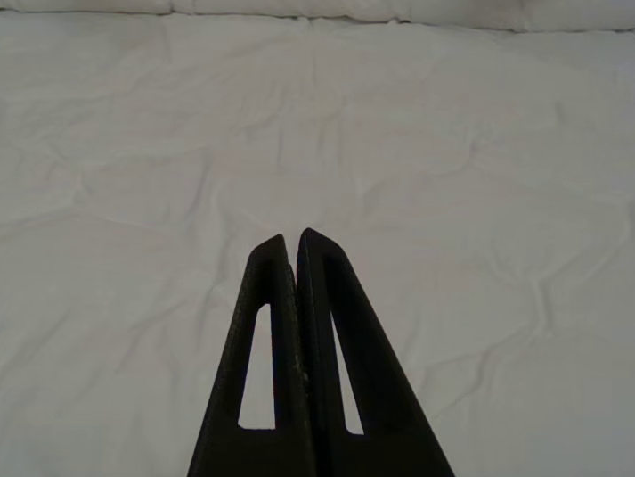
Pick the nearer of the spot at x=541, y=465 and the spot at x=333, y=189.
The spot at x=541, y=465.
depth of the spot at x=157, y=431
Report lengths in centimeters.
Roughly 37.6 cm.
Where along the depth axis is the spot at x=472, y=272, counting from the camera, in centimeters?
Roughly 56.1 cm.
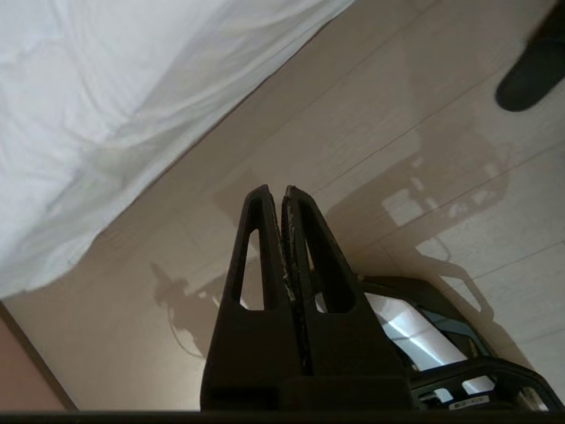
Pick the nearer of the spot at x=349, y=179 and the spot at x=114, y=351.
The spot at x=349, y=179.
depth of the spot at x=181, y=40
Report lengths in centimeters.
Roughly 47.1 cm.
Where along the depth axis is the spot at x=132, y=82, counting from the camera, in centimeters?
Roughly 51.0 cm.
